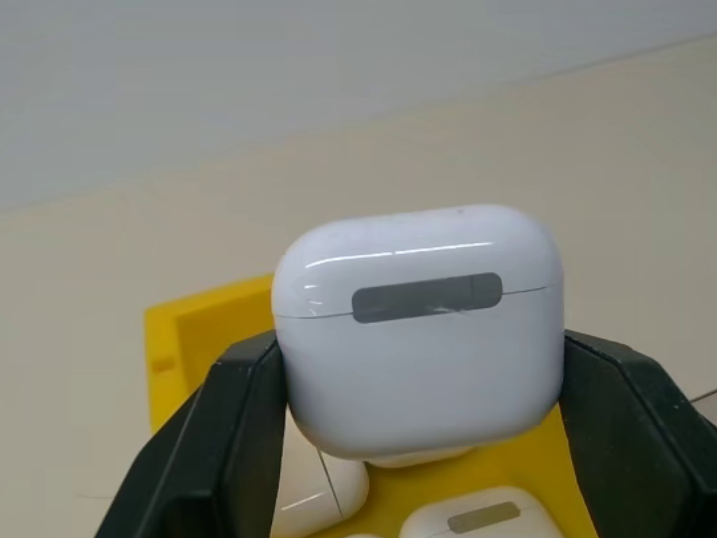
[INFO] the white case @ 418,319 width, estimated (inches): 1.9
